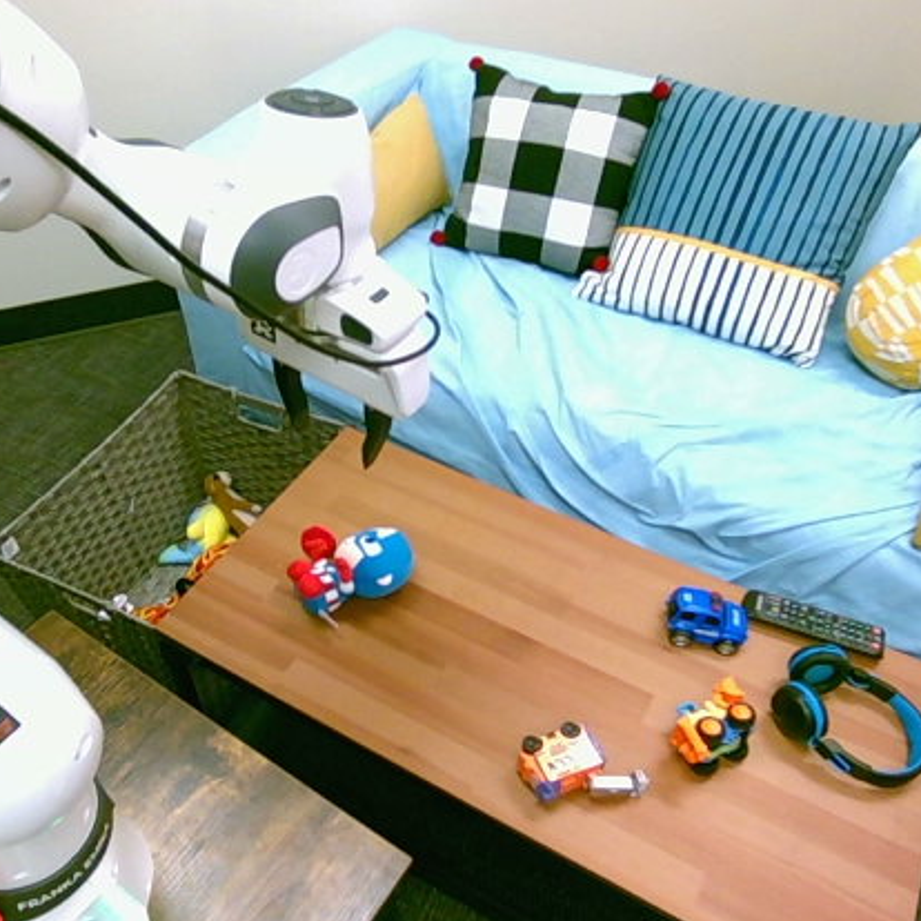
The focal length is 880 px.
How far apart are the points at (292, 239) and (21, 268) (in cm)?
22.4
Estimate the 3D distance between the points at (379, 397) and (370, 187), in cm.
18.1
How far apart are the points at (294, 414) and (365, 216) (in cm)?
26.8
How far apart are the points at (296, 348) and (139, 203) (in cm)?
21.3
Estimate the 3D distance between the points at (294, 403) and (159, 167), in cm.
28.6
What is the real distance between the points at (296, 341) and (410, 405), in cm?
12.4
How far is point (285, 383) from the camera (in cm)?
86.8
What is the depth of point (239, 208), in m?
0.608
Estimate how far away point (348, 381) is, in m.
0.791
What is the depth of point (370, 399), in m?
0.789
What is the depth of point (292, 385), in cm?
86.4
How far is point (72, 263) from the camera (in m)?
0.446
